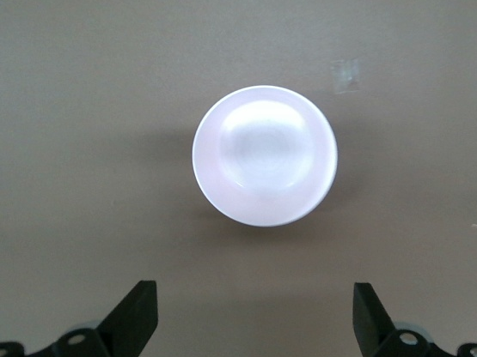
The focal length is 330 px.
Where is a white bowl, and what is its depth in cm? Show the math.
Location: (266, 153)
Endpoints: (192, 156), (336, 156)
Apparent span = 336 − 192 = 144 px
Physical span ≈ 13.1 cm
Distance from the camera = focal length × physical span ÷ apparent span = 330 × 13.1 ÷ 144 = 30.0 cm
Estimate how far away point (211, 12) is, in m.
0.293
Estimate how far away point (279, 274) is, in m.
0.359
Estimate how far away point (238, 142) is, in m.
0.321
